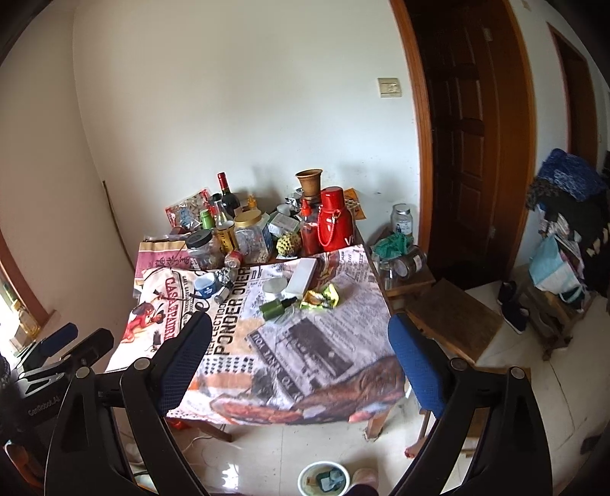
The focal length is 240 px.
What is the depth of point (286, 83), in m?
0.715
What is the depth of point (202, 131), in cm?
80.8
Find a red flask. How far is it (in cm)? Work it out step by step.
Location: (335, 226)
Edges: (335, 186), (335, 250)
Span in pixels = 250 − 186 = 64 px
Physical span ≈ 17.9 cm
Distance = focal length × physical span ÷ span in pixels = 240 × 17.9 ÷ 64 = 67.1 cm
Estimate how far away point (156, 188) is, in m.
0.927
